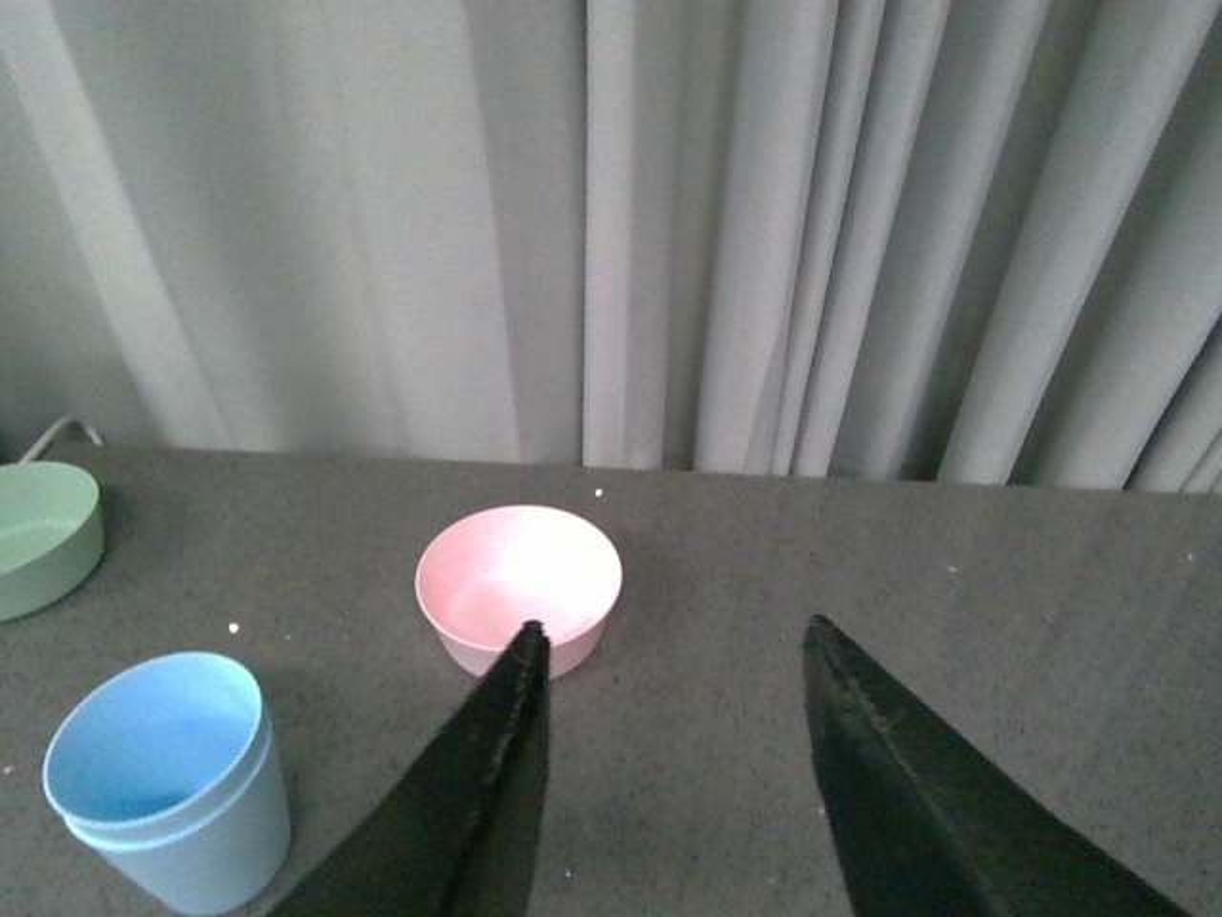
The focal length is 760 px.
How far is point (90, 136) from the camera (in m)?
0.46
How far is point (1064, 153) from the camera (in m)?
0.48
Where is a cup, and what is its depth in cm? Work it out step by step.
Position in the image: (163, 774)
Endpoints: (88, 696), (287, 851)
Apparent size = √((287 − 88)² + (851 − 696)²) = 252 px
Real size ≈ 11.0 cm
Distance = focal length × real size ÷ apparent size = 760 × 11.0 ÷ 252 = 33.2 cm
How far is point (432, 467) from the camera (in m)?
0.61
